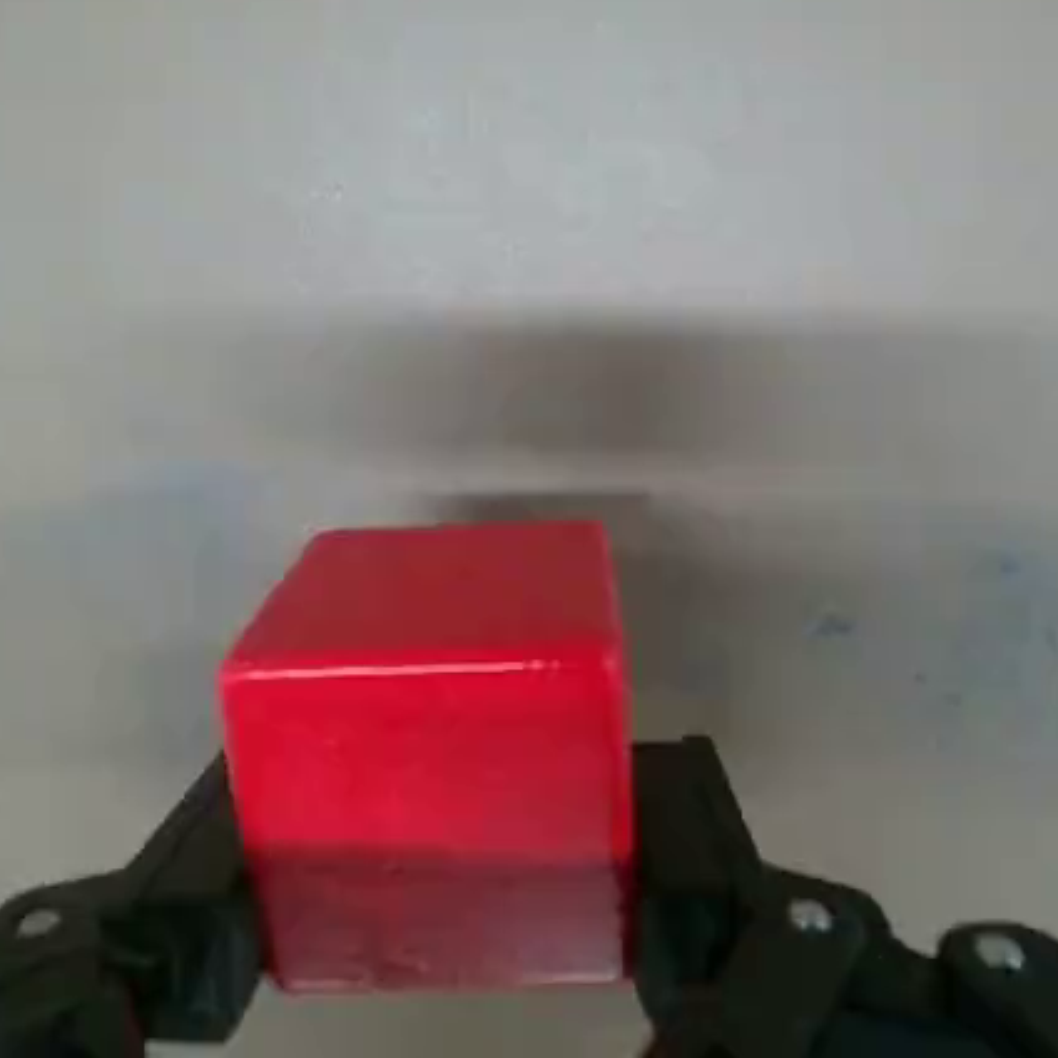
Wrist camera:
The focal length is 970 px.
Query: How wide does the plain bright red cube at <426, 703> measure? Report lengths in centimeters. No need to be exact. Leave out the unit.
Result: 5
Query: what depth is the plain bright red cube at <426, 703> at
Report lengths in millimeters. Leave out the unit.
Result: 109
